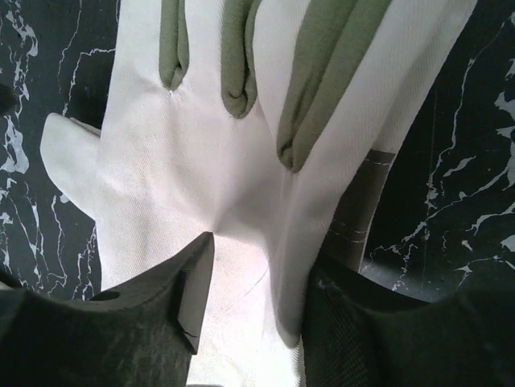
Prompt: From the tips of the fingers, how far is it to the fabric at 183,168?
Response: about 46 mm

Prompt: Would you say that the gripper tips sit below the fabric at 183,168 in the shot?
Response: yes

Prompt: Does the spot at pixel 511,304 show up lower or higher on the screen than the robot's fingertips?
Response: lower

